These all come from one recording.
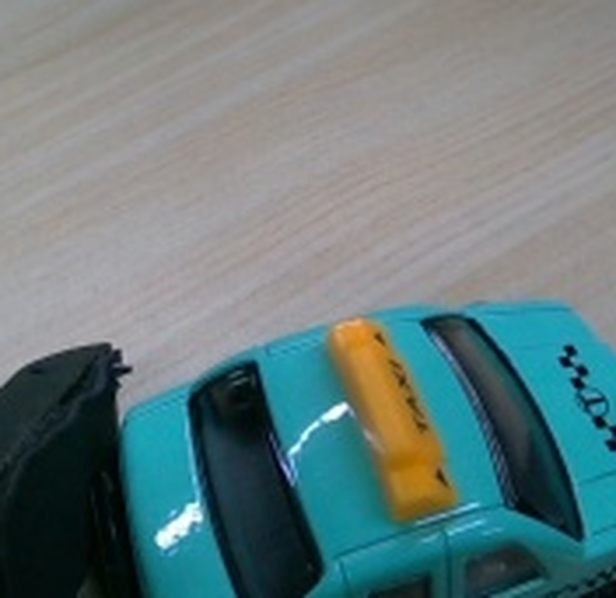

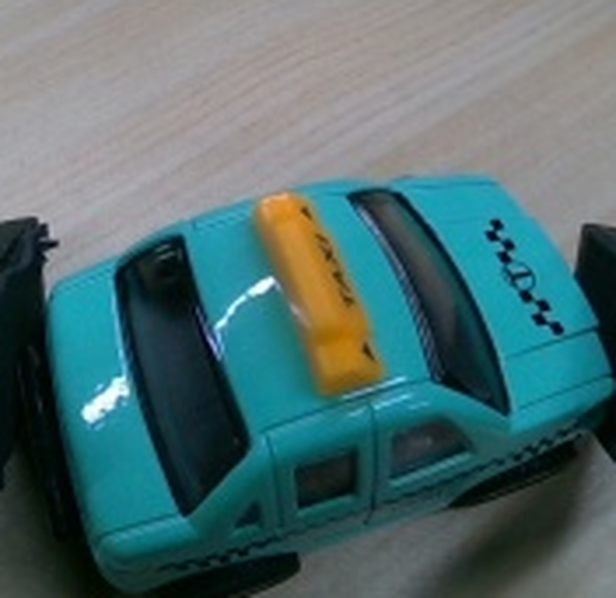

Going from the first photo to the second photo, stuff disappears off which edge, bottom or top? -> top
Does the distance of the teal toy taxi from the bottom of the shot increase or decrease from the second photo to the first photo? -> decrease
